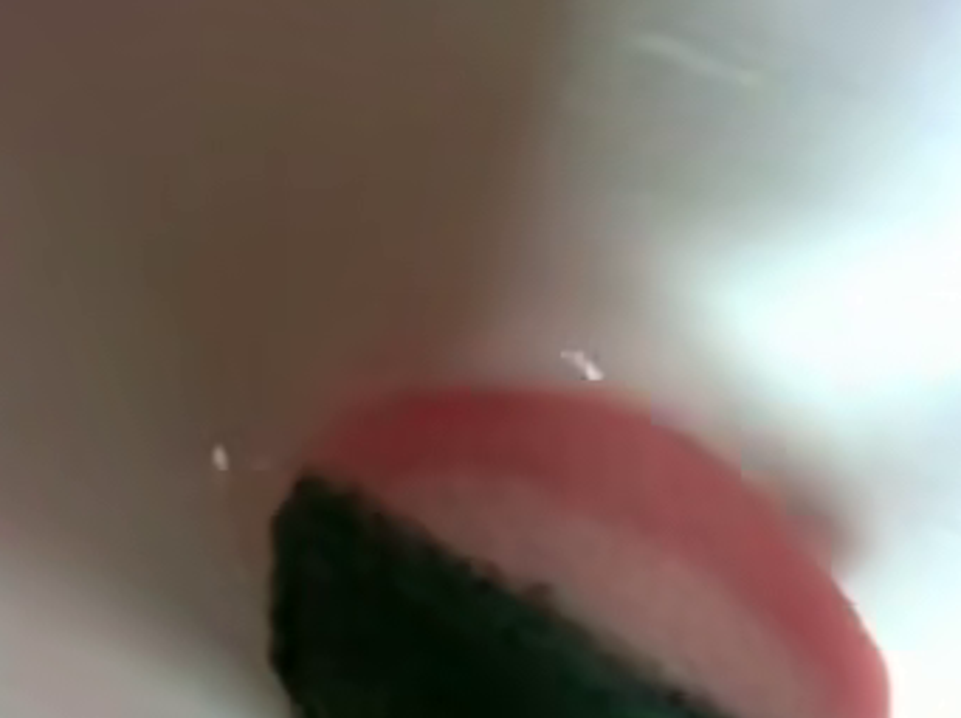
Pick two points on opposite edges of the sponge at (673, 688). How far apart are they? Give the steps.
Actual size ≈ 6.2 cm
Edges: (286, 688), (886, 688)
Size in pixels = 886 − 286 = 600 px
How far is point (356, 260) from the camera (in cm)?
7.1
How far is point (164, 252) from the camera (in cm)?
7.1
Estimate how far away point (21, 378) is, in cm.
7.9
